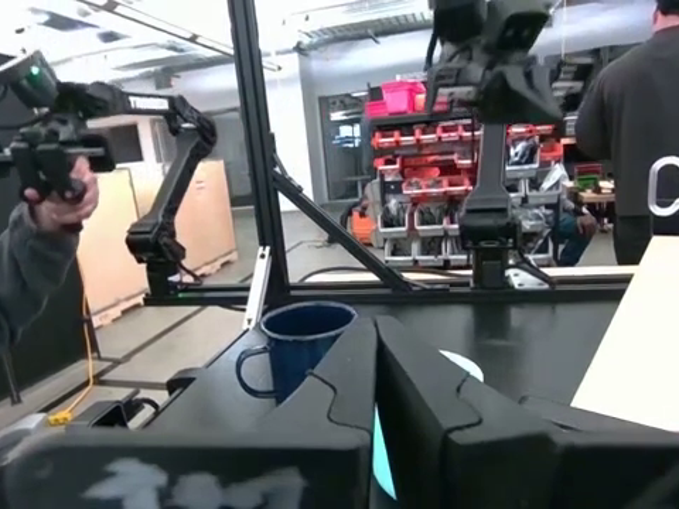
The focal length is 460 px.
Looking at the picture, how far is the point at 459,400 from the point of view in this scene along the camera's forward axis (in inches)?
2.55

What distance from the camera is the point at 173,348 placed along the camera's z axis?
2784 millimetres

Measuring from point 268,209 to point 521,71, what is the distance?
0.420 meters

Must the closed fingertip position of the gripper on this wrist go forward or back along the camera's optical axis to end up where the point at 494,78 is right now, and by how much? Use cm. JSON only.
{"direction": "forward", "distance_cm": 37.5}

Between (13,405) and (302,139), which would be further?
(302,139)

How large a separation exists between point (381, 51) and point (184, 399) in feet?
15.499

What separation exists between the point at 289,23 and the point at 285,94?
690 mm

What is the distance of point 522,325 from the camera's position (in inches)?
23.84

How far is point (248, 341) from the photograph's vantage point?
2.115ft

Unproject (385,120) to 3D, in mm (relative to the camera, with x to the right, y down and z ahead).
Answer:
(209, -612, 2097)

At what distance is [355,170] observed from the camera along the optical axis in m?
4.859

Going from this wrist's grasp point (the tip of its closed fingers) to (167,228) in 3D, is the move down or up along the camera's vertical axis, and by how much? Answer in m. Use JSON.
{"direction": "up", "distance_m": 0.066}

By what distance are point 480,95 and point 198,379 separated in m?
0.456

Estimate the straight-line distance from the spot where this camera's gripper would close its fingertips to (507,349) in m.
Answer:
0.485

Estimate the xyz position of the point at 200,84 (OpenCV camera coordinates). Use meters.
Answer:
(-1.430, -1.745, 4.622)

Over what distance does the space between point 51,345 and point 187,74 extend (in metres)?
3.163

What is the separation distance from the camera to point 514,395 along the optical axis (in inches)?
17.94

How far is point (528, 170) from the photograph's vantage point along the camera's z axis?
1.946 meters

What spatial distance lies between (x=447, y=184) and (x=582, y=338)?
65.11 inches

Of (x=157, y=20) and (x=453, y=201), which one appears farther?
(x=157, y=20)

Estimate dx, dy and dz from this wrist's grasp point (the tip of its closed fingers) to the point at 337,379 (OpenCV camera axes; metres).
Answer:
(-0.008, 0.001, -0.038)

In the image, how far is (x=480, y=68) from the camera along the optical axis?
501 millimetres

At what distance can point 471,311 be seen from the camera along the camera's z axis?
66.9 cm

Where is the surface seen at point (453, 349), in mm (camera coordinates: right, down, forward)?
(139, 117, 561)

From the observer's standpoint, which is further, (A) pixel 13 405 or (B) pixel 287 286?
(A) pixel 13 405

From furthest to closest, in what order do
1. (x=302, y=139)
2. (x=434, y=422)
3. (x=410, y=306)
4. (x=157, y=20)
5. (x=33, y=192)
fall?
(x=302, y=139) → (x=157, y=20) → (x=410, y=306) → (x=33, y=192) → (x=434, y=422)

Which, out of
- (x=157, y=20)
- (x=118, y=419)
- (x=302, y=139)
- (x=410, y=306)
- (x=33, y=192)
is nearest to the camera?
(x=118, y=419)
